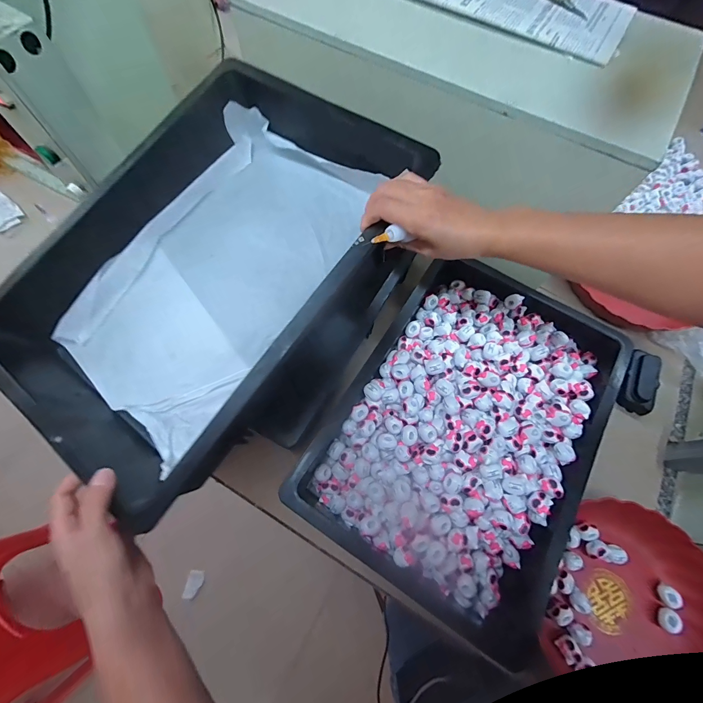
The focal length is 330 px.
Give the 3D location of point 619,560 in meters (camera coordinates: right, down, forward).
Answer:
(0.351, 0.273, 0.436)

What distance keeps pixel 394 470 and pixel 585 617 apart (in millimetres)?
298

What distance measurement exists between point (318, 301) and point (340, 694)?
3.463 ft

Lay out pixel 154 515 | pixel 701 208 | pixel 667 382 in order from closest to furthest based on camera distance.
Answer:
pixel 154 515 < pixel 667 382 < pixel 701 208

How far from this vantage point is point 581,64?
16.35 inches

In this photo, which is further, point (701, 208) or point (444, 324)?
point (701, 208)

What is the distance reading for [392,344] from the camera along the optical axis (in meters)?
0.505

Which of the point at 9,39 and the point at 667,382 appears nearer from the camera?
the point at 9,39

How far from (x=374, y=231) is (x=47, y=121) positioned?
0.518 meters

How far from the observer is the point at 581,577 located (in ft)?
1.450

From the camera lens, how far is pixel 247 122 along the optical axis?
1.453 ft

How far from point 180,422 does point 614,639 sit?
1.955ft

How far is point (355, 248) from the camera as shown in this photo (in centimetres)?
32.0

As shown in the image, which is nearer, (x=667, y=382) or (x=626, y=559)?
(x=626, y=559)

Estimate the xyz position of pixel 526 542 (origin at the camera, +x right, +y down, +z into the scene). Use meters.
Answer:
(0.214, 0.232, 0.406)

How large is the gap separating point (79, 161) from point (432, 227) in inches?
22.71

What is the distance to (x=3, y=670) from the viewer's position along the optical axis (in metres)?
0.789

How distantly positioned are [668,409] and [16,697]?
1564 millimetres

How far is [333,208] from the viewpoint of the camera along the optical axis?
1.439 ft

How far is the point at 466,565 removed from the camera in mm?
388

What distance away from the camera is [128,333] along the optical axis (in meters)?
0.428

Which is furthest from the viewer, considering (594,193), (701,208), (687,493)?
(701,208)

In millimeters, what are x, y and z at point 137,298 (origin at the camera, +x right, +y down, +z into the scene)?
(-280, -70, 437)
